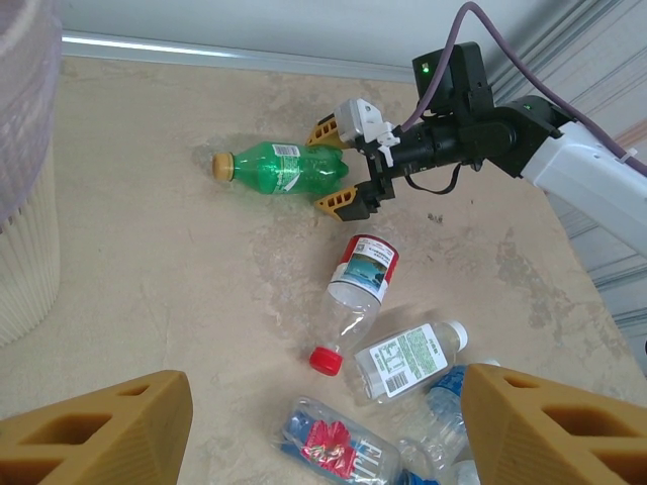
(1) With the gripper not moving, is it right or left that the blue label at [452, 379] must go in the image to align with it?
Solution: Left.
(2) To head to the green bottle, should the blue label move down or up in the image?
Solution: Up.
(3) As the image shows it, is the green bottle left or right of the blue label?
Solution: Left.
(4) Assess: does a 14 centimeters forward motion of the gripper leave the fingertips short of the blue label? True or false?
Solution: True.
